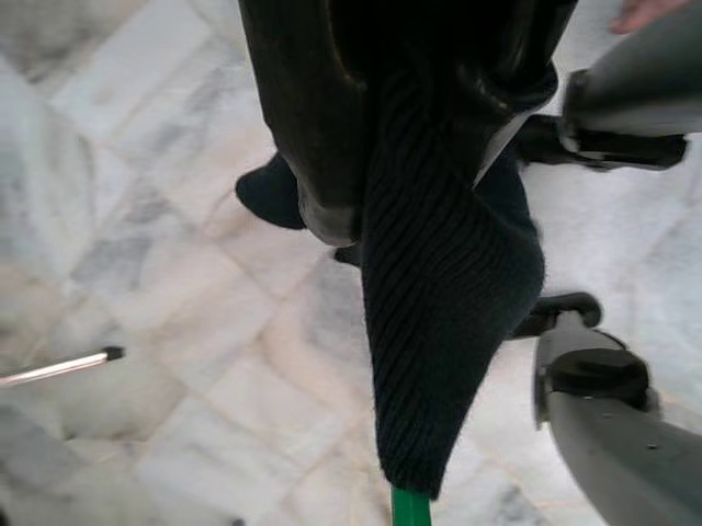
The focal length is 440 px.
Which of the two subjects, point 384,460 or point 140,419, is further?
point 140,419

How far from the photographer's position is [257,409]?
32.41 inches

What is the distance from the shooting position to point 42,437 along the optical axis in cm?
92.8

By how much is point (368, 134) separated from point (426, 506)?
5.7 cm

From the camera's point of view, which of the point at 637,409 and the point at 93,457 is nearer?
the point at 637,409

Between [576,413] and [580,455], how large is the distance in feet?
0.11

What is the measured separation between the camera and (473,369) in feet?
0.23

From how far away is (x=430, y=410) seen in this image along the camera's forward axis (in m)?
0.06

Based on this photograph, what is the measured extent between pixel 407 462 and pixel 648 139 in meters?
0.36

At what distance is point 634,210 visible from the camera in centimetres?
64.7

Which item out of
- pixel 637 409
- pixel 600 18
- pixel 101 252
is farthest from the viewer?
pixel 101 252

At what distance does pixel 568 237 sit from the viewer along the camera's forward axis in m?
0.67

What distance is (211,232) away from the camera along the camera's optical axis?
77.0cm

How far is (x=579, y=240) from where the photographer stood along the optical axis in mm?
666

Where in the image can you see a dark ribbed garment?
(439, 307)

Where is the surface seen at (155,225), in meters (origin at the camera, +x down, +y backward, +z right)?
(-0.087, -0.788, -0.356)

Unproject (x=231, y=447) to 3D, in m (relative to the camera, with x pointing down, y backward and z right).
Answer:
(0.342, -0.854, -0.235)

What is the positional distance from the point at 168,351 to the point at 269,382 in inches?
8.20
